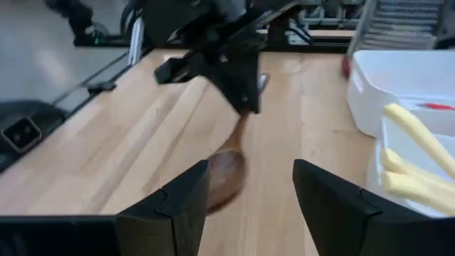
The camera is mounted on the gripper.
### TCP to the white bin near (407, 77), side/vertical/depth components?
Approximately 29.6 cm right, 0.2 cm up and 30.3 cm forward.

